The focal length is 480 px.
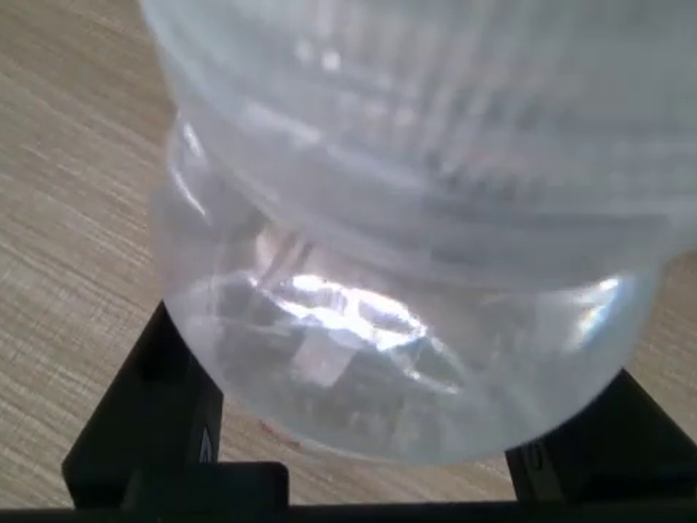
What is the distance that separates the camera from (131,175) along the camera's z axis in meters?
0.215

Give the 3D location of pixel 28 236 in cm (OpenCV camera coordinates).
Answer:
(-14.3, -1.1, 19.8)

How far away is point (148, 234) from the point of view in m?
0.208

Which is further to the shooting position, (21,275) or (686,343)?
(686,343)

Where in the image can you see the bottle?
(421, 218)

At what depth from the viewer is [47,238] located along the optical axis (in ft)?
0.654

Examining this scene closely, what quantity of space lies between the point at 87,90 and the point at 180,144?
0.058m

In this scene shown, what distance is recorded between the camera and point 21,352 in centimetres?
18.3

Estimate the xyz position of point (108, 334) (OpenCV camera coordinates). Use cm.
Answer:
(-10.2, 3.1, 19.1)

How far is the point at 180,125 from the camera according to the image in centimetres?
22.8

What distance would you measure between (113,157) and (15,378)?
0.352 feet

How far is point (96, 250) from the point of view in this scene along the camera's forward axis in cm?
20.1

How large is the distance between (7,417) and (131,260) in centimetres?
7.9

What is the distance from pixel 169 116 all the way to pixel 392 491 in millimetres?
199

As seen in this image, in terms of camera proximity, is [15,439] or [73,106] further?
[73,106]

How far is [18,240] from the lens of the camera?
0.197m

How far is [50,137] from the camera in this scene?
21.5 centimetres
